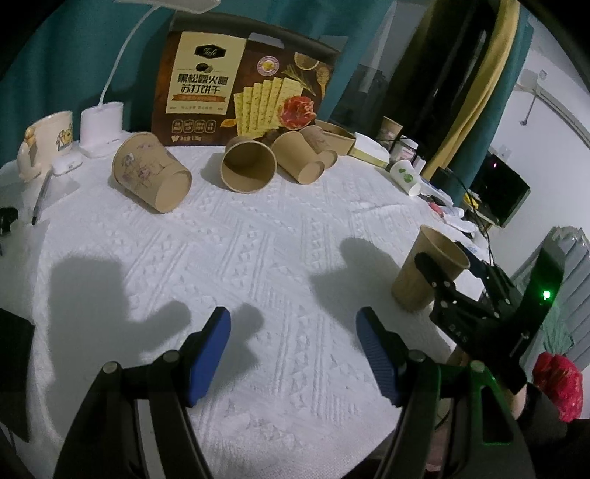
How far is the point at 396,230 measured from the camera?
37.8 cm

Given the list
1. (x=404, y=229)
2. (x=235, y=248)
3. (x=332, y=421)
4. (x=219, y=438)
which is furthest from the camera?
(x=404, y=229)

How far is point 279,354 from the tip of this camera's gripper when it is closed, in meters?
0.061

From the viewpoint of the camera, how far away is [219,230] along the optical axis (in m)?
0.241

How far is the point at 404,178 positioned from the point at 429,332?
0.430 m

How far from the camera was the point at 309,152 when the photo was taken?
13.86 inches

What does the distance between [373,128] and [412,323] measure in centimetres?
131.2

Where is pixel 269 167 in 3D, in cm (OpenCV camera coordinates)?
(-3.1, -11.9, 30.2)

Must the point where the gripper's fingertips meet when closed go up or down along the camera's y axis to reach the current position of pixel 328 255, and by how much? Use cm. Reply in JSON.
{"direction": "up", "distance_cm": 3.0}

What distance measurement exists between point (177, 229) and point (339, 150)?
484 millimetres

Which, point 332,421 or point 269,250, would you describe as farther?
point 269,250

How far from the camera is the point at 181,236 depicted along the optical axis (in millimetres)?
216

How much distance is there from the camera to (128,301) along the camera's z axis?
148mm

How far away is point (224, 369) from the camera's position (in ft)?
0.474

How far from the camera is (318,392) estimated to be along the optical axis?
6.02 inches

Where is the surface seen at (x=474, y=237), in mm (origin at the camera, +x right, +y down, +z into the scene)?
(547, -45, 517)

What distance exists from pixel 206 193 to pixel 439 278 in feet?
0.945

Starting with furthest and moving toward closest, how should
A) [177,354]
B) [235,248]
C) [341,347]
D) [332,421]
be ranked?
[235,248] → [341,347] → [332,421] → [177,354]

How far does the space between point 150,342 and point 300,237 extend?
0.201 m

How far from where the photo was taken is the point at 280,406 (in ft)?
0.449

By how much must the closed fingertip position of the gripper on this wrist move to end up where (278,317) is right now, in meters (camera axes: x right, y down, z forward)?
(-0.011, 0.022, 0.062)

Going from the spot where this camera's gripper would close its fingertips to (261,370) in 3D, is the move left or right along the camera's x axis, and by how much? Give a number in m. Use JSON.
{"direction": "left", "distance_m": 0.023}

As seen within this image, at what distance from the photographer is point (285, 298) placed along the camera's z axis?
0.685ft

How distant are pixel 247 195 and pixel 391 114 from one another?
48.43 inches

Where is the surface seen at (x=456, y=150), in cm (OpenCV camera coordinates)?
(87.0, -53.8, 87.0)

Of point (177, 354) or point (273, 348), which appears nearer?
point (177, 354)

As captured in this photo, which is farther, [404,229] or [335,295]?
[404,229]
